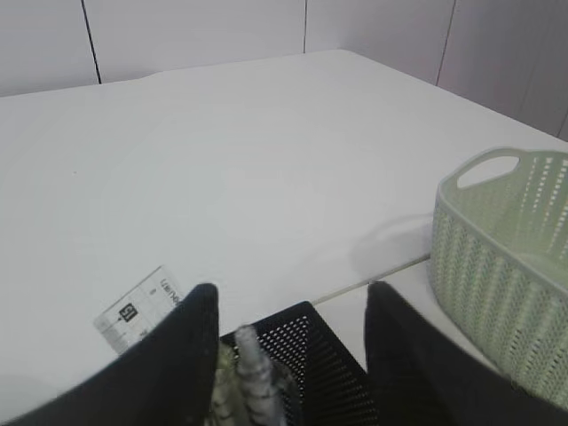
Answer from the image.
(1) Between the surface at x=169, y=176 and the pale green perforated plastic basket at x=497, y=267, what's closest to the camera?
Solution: The pale green perforated plastic basket at x=497, y=267.
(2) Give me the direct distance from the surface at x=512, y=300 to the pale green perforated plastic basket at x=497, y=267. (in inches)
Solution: About 0.8 inches.
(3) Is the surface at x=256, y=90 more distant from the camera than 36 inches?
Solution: No.
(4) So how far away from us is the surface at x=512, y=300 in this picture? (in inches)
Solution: About 9.6 inches.
